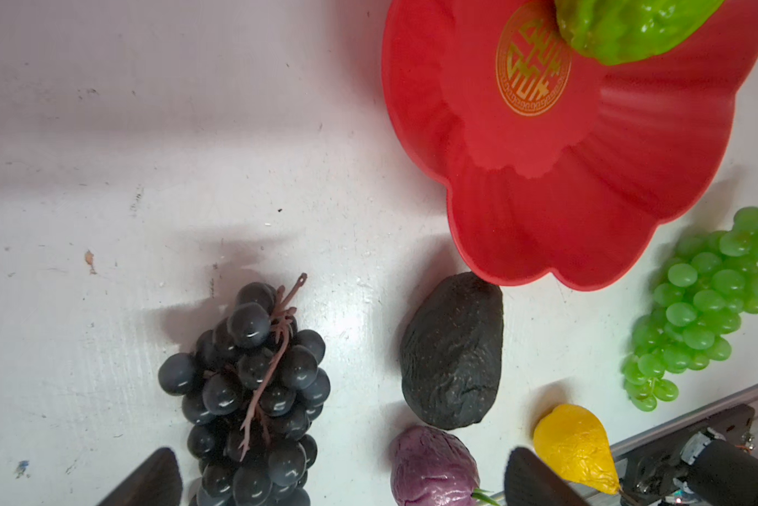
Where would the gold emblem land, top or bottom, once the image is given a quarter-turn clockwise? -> bottom
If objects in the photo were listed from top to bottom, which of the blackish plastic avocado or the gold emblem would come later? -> the blackish plastic avocado
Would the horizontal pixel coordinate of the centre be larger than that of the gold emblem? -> no
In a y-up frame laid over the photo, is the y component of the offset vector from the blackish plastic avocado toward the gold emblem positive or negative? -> positive
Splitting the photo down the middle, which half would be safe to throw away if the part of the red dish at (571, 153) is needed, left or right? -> left
